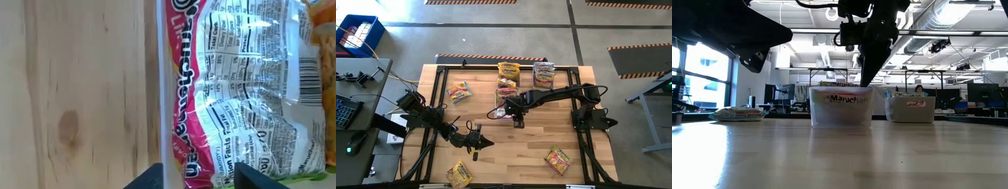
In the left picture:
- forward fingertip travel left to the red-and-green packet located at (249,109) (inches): 1.2
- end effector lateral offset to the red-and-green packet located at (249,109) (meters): right: 0.027
